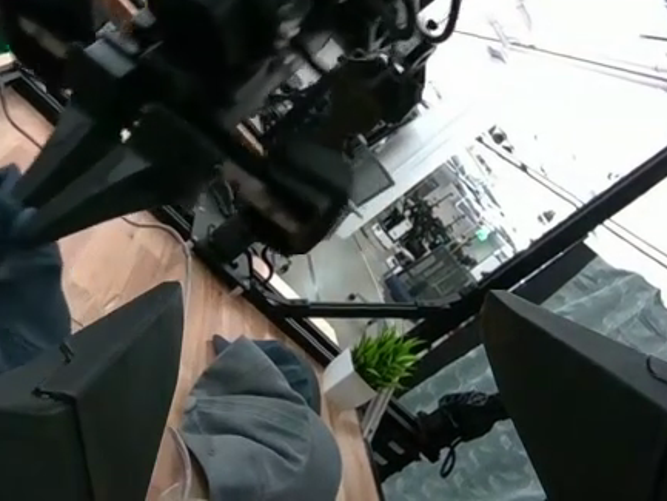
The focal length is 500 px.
Is the small plant near column 385, row 359's width under 24 centimetres?
yes
What's the camera depth reading for the grey hat near column 259, row 438?
~48.0 centimetres
If I'm looking through this camera, how far away is the small plant near column 385, row 359?
~79.3 centimetres
